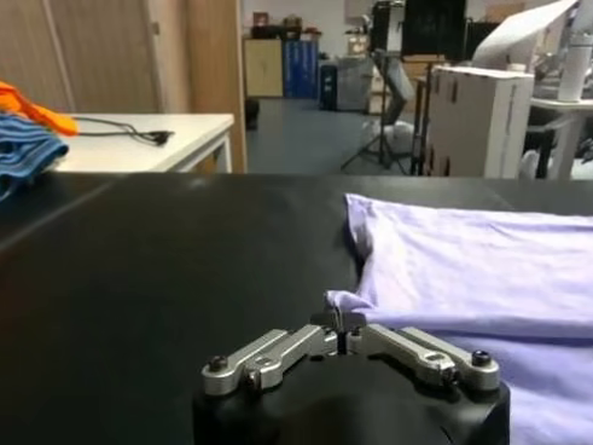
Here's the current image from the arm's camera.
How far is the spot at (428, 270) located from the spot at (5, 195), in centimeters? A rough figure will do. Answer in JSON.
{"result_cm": 53}
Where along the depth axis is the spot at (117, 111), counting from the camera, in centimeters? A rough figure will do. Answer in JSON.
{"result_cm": 187}
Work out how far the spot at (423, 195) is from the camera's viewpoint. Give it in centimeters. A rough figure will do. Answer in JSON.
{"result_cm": 49}
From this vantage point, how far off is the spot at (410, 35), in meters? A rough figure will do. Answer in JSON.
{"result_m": 2.02}
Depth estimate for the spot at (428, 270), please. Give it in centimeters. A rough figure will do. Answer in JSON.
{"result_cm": 32}
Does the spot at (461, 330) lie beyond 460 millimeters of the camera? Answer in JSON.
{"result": false}
